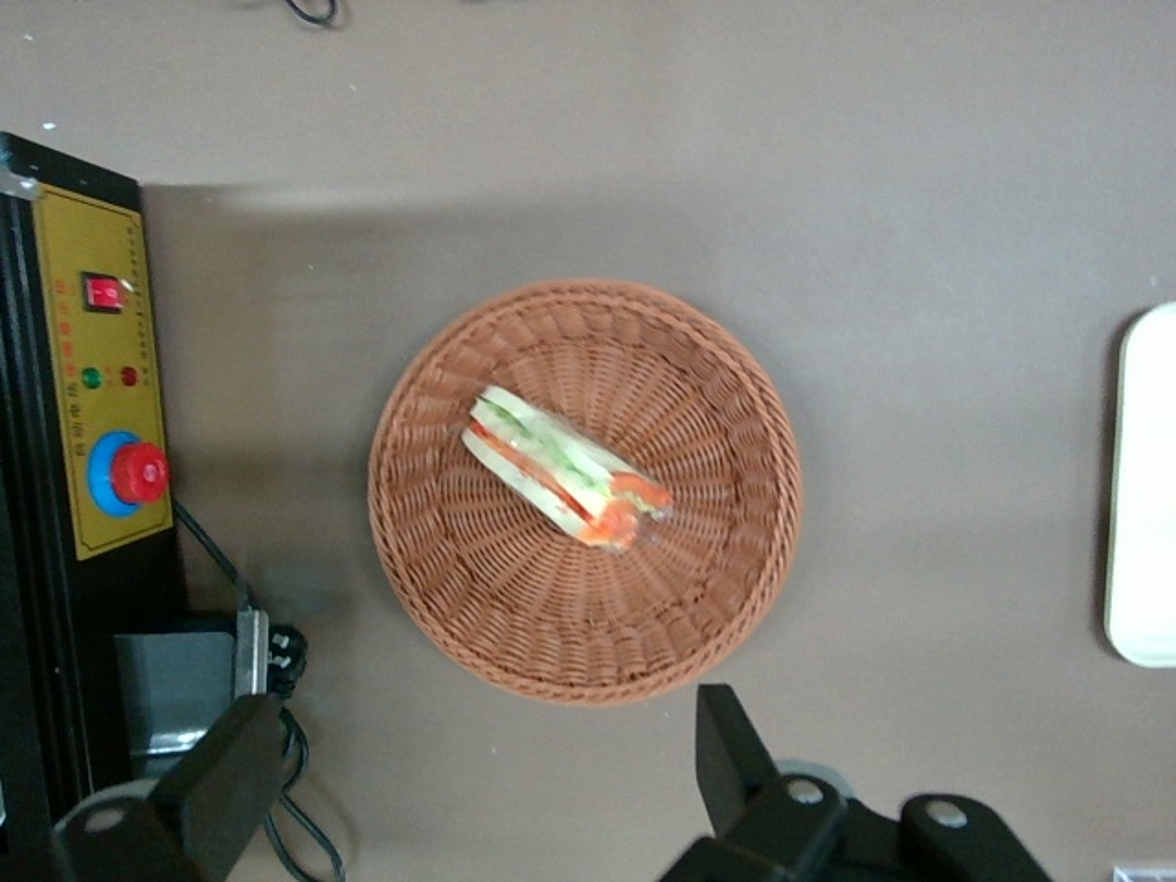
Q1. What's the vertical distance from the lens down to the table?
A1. 52.8 cm

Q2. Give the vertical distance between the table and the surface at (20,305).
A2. 13.7 cm

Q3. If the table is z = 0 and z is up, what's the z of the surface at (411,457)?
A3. 3.8 cm

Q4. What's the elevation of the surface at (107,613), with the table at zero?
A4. 9.1 cm

